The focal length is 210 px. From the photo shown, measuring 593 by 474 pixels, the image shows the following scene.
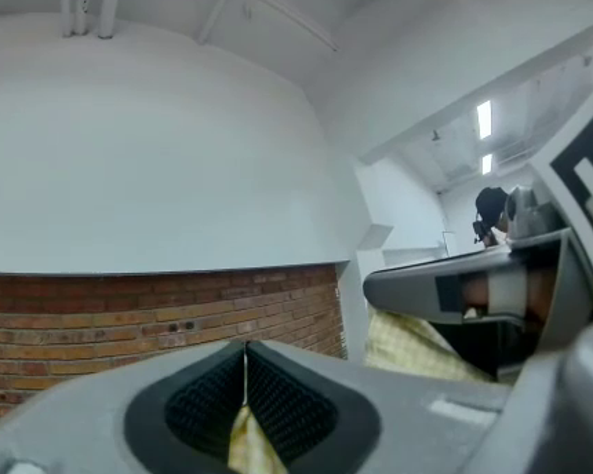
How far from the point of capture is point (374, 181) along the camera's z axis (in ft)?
5.296

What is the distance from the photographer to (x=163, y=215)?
0.672 m

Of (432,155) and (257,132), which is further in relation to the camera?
(432,155)

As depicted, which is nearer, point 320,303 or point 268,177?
point 268,177

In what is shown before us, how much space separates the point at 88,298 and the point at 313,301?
1.198 m

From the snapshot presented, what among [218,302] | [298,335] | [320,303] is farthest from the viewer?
[320,303]

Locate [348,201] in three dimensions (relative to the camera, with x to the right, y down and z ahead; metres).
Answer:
(0.365, -0.245, 1.471)

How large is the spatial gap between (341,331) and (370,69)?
6.496 ft

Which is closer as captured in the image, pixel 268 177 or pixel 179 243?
pixel 179 243

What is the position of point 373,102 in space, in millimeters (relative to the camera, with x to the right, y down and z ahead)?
(608, -989, 1413)

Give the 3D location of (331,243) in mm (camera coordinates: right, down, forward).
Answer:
(230, 40, 1372)

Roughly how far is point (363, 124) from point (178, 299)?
5.496 feet

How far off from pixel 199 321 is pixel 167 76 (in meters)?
1.303

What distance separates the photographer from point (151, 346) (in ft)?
2.038

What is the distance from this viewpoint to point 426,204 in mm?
3909

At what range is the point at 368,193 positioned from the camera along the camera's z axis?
1464 millimetres

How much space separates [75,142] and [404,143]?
76.43 inches

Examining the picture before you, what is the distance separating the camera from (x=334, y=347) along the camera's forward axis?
135.5 centimetres

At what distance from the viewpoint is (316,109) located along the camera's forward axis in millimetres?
1760

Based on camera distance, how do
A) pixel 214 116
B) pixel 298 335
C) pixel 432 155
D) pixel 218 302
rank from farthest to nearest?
pixel 432 155 > pixel 298 335 > pixel 214 116 > pixel 218 302

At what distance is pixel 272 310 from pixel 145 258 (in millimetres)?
703

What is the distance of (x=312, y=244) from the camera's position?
48.46 inches

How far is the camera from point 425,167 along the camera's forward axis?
401.4 centimetres
